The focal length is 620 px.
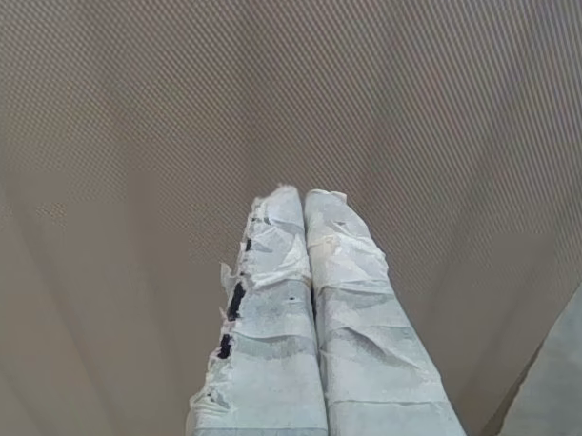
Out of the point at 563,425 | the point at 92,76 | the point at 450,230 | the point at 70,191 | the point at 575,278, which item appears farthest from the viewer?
the point at 563,425

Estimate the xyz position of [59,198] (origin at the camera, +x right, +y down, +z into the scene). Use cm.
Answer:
(-8.9, -0.7, 23.4)

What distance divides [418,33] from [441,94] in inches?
1.08

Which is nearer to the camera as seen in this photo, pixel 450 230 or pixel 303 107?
pixel 303 107

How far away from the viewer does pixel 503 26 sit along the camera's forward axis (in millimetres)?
204

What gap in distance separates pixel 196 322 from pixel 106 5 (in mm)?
170

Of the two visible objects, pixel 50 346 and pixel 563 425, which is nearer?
pixel 50 346

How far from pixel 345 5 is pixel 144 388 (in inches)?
9.88

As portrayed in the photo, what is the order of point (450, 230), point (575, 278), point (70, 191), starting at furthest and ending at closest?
point (575, 278) > point (450, 230) > point (70, 191)

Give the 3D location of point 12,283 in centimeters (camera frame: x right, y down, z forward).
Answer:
(-12.4, 2.9, 26.7)

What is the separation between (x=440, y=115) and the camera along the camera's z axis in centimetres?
22.8

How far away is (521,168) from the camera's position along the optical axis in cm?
25.4

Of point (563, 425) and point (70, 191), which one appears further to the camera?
point (563, 425)

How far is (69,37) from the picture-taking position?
0.186 m

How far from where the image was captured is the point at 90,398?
13.98 inches

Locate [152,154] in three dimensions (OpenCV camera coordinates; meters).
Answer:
(-0.051, -0.023, 0.224)

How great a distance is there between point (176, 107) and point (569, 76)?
13.5cm

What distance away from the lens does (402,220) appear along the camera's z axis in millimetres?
268

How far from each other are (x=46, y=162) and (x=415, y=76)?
5.23 inches

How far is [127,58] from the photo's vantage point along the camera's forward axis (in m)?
0.194

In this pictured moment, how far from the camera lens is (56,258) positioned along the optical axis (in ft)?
0.849

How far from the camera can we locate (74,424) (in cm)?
37.7

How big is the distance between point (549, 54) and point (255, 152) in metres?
0.104
